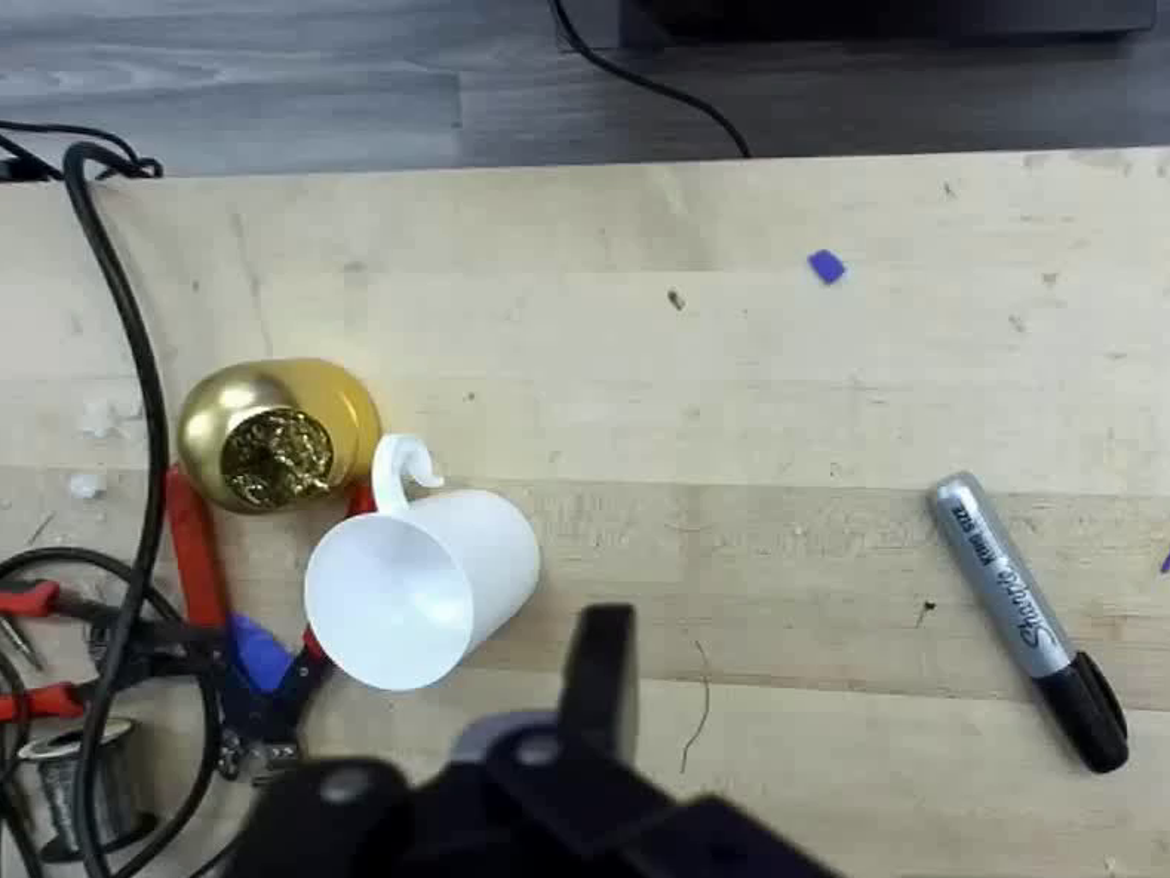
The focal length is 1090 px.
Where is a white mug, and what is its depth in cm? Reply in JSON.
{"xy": [423, 568], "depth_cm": 43.8}
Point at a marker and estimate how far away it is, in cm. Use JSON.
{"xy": [1062, 672], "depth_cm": 44.4}
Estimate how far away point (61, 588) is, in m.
0.555
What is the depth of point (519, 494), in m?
0.498
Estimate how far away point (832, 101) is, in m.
1.284
